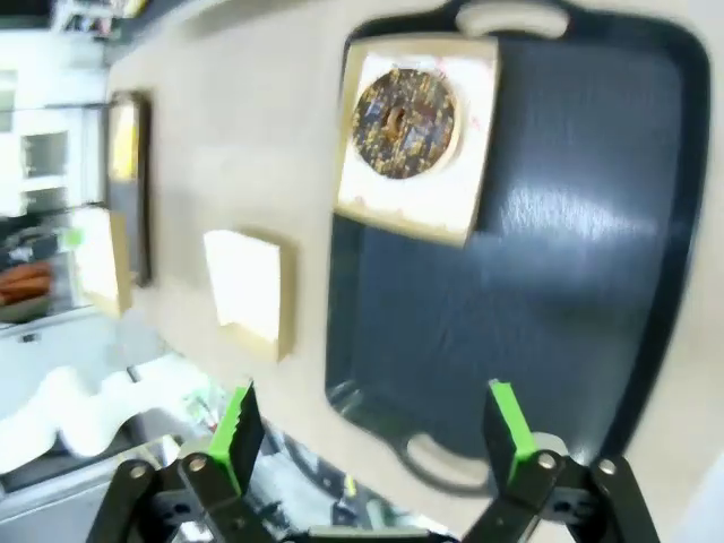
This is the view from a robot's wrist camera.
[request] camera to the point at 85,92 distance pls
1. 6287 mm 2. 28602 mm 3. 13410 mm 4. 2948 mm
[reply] 4
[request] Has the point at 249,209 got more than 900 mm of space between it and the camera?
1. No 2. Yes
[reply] 1
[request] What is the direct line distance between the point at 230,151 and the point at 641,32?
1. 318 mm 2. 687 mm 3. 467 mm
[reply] 3
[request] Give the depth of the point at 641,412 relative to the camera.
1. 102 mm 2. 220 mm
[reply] 2
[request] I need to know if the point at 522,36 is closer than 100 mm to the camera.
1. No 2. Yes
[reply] 1
